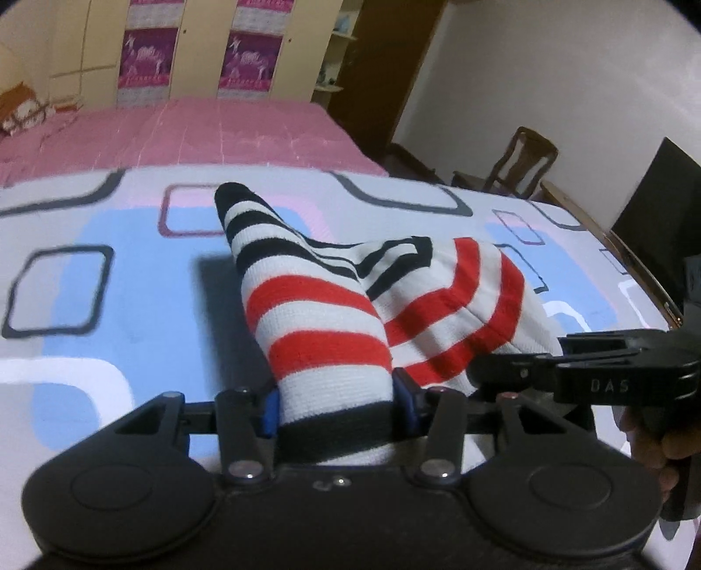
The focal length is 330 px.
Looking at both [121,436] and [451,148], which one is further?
[451,148]

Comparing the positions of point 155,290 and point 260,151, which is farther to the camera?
point 260,151

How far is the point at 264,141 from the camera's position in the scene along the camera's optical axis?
1.171 metres

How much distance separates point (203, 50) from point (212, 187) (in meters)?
2.166

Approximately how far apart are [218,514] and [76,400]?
0.194 m

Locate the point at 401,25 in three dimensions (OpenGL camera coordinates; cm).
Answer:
(55.4, 263.2, -230.4)

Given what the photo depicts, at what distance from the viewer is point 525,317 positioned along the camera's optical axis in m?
0.201

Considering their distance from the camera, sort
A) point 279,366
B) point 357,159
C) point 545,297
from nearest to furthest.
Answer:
point 279,366 → point 545,297 → point 357,159

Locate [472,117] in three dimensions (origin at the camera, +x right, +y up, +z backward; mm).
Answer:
(1153, 1616, -2450)

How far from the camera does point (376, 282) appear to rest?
9.70 inches

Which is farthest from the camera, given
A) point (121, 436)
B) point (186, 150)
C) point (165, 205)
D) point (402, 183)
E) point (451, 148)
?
point (451, 148)

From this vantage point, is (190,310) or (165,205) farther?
(165,205)

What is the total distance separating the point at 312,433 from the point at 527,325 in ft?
0.540

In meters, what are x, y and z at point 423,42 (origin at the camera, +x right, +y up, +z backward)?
(0.818, 2.613, -2.524)

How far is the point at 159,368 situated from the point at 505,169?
2.693 m

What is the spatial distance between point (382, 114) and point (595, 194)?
2.311 meters

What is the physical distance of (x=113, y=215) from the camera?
29.0 centimetres

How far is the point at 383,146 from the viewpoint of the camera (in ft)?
10.871

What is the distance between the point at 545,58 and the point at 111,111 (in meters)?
2.991

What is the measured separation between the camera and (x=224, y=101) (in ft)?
4.982

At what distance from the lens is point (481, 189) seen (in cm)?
230.7

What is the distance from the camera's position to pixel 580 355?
6.35 inches

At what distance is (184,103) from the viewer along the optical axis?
1.382m
